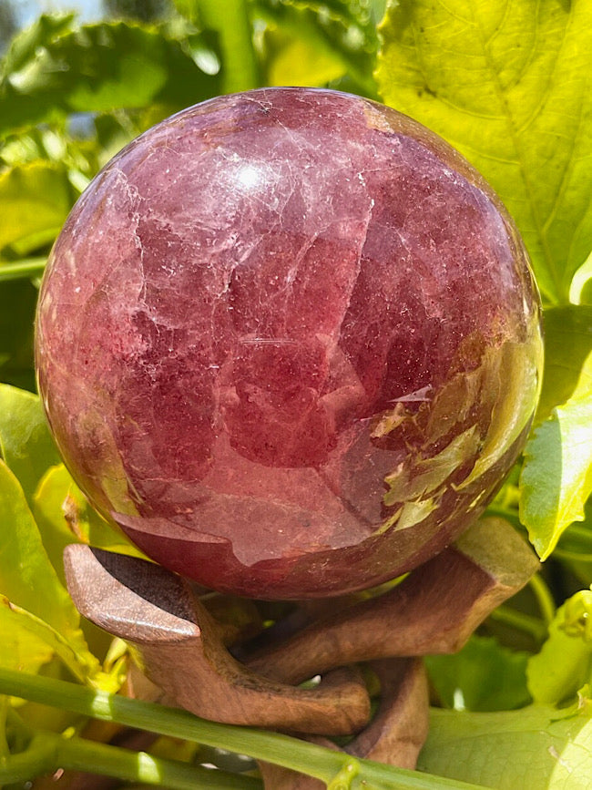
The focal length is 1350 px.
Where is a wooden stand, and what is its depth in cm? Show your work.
Position in the image: (309, 650)
Edge pixels: (86, 617), (524, 584)
Size in pixels = √((524 − 86)² + (617 − 584)²) = 439 px
Physical size ≈ 9.3 cm
Depth = focal length × physical size / size in pixels = 1350 × 9.3 / 439 = 28.6 cm
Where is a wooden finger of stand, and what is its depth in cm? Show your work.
Position in the image: (201, 651)
Edge pixels: (65, 564), (349, 733)
Size in pixels = √((349 − 65)² + (733 − 564)²) = 330 px
Physical size ≈ 6.7 cm
Depth = focal length × physical size / size in pixels = 1350 × 6.7 / 330 = 27.4 cm
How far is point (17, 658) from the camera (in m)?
0.290
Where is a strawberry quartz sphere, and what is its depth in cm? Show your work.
Position in the image: (288, 343)
Edge pixels: (222, 99), (357, 588)
Size in pixels = √((357 − 222)² + (588 − 99)²) = 507 px
Physical size ≈ 9.2 cm
Depth = focal length × physical size / size in pixels = 1350 × 9.2 / 507 = 24.5 cm
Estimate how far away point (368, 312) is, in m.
0.238
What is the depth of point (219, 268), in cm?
24.0
